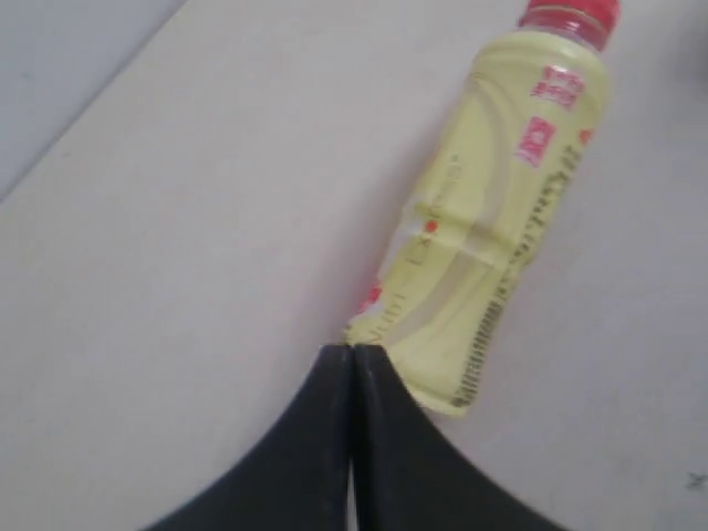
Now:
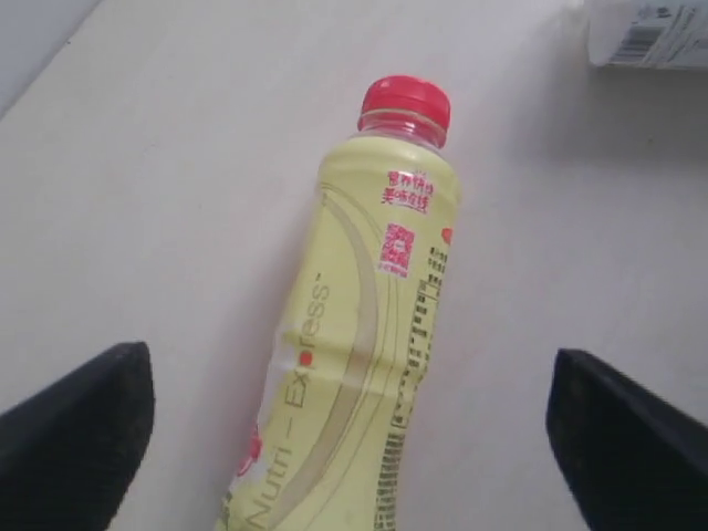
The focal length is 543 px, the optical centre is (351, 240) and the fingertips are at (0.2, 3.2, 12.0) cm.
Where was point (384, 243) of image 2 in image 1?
[524, 134]
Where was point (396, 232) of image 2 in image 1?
[538, 125]
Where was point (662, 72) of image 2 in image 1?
out of view
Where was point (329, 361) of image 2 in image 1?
[451, 230]
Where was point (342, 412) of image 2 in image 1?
[455, 274]
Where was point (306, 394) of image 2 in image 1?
[427, 255]
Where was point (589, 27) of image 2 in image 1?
out of view
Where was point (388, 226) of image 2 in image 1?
[532, 118]
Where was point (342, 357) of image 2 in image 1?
[464, 229]
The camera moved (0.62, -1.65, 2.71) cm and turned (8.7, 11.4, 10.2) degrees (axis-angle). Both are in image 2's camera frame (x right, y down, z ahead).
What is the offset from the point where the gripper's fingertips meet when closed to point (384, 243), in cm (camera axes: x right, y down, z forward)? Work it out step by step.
In image 1: (524, 134)
Lens distortion: small
Corrected for the turn = (524, 134) rotated by (-8.7, -11.4, -10.2) degrees = (396, 202)
Disparity in y = 202 − 243 = -41 px
Pixels from centre = 202 − 240 = -38 px
Depth = (focal length × move down − pixels from centre × move ahead) / disparity = (543 × (-1.65) − (-38) × 2.71) / (-41) = (-895.95 − (-102.98)) / (-41) = -792.97 / (-41) = 19.3 cm
Right of the camera = (x − centre x) × depth / focal length = (384 − 351) × 19.3 / 543 = 1.2 cm
Down from the camera = (y − centre y) × depth / focal length = (243 − 240) × 19.3 / 543 = 0.1 cm
Offset = (right, down, depth) − fingertips = (1.2, 0.1, 19.3) − (0.2, 3.2, 12.0) = (1.0, -3.1, 7.3) cm
Between the fingers? no
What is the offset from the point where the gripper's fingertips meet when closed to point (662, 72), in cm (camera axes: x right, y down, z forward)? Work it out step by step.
In image 1: out of view, so can't triangulate
Depth ≈ 28.1 cm
Right of the camera ≈ 15.8 cm
Down from the camera ≈ -8.6 cm
Offset = (right, down, depth) − fingertips = (15.8, -8.6, 28.1) − (0.2, 3.2, 12.0) = (15.6, -11.8, 16.1) cm
Between the fingers? no
